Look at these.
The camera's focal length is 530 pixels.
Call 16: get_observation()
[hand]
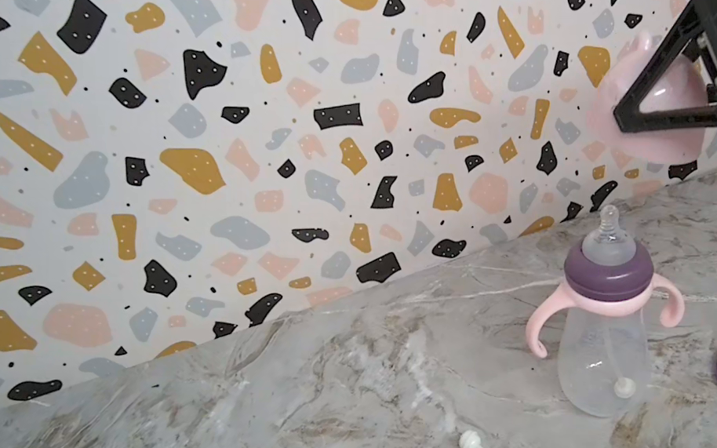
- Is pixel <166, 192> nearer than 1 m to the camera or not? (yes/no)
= yes
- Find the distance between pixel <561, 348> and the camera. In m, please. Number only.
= 0.472
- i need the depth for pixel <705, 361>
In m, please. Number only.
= 0.443
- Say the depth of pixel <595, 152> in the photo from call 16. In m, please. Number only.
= 0.702
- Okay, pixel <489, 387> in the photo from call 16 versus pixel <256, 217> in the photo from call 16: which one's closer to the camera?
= pixel <489, 387> in the photo from call 16
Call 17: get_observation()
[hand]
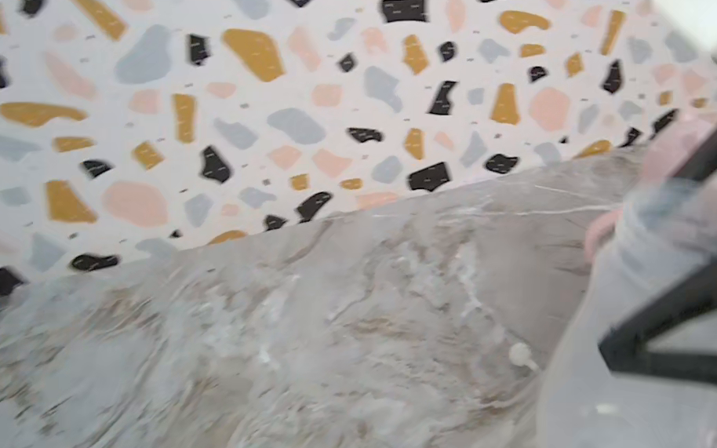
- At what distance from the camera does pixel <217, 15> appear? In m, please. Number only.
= 0.535
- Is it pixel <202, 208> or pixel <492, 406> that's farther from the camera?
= pixel <202, 208>
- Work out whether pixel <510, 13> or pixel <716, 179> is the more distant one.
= pixel <510, 13>
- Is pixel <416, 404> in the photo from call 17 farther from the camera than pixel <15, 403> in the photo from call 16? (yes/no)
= no
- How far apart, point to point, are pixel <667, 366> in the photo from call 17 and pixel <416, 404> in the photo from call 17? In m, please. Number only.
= 0.290
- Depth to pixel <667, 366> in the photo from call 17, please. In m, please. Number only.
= 0.151
